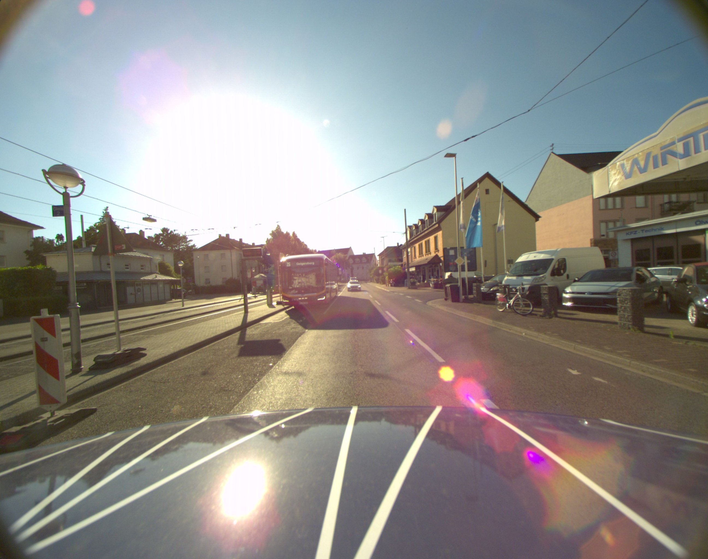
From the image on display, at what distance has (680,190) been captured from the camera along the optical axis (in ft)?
24.3

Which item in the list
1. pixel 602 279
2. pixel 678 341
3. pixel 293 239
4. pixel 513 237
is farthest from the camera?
pixel 293 239

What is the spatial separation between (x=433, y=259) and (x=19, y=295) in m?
36.5

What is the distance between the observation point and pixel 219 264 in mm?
58734

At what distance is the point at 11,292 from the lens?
1856 cm

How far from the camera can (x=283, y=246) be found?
5460 cm

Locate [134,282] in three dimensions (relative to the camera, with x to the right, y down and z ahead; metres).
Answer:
(-23.26, -0.01, 26.18)

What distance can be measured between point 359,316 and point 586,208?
34.7 metres

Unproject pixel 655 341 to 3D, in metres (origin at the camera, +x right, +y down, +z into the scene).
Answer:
(6.64, 1.31, 5.50)

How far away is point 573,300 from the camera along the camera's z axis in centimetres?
859

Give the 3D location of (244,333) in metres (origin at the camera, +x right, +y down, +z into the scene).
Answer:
(-3.93, 1.82, 8.77)

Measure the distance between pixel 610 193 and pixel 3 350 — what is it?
19267mm

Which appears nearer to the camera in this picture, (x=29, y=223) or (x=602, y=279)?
(x=602, y=279)

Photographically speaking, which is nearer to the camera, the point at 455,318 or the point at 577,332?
the point at 577,332

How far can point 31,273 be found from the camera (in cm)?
1867

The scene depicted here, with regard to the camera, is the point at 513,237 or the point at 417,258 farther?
the point at 417,258

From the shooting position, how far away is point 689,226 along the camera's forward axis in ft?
43.5

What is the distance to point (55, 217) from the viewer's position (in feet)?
14.2

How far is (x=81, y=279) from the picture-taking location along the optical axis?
72.5 ft

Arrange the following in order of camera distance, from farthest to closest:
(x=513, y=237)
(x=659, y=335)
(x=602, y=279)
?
(x=513, y=237), (x=602, y=279), (x=659, y=335)

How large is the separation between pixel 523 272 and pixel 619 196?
583 centimetres

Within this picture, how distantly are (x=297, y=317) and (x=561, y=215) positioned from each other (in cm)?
3869

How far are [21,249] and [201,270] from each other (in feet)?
93.9
